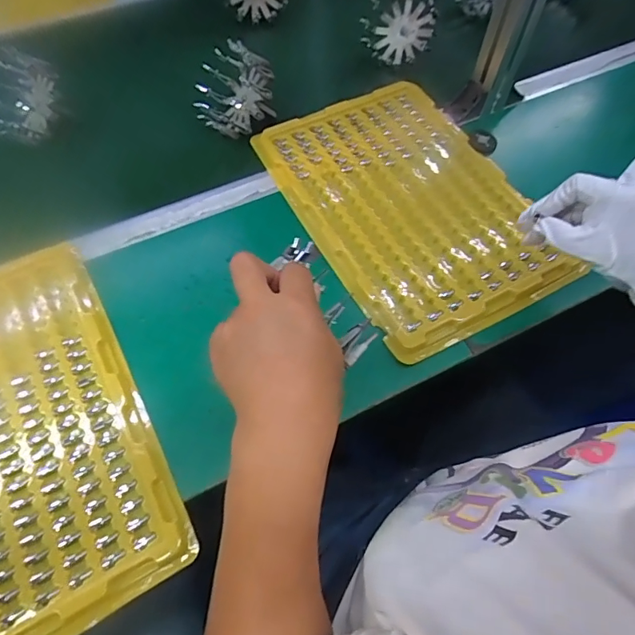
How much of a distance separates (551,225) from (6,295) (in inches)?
22.28

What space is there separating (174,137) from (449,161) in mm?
405

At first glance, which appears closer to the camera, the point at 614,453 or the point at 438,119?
the point at 614,453

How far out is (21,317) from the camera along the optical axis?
1.665ft

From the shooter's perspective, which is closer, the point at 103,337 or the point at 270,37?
the point at 103,337

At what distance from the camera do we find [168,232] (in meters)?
0.57

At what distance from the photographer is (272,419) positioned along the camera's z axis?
0.26 m

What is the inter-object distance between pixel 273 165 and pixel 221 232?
11.6 cm

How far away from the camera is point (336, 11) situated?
0.73 meters

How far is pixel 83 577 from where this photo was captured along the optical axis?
1.278 feet

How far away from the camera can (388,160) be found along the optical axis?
0.63 metres

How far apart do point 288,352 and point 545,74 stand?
70.4cm

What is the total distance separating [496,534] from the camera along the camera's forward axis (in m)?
0.23

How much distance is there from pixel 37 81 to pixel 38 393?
1.353ft

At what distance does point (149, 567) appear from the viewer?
0.39 meters

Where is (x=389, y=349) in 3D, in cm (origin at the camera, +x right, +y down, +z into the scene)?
(7.6, 3.3, 49.8)

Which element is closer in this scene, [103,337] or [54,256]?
[103,337]

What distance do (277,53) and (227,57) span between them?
20.2 centimetres

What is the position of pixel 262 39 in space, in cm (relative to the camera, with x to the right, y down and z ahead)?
(-9.1, -46.2, 79.2)

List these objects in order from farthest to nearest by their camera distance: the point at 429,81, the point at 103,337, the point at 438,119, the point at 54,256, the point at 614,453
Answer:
the point at 429,81 → the point at 438,119 → the point at 54,256 → the point at 103,337 → the point at 614,453

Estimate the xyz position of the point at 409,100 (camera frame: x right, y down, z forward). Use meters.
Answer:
(0.133, -0.312, 0.684)

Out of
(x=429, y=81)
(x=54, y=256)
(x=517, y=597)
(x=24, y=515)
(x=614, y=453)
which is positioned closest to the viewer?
(x=517, y=597)

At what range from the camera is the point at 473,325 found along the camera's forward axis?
50.9 cm
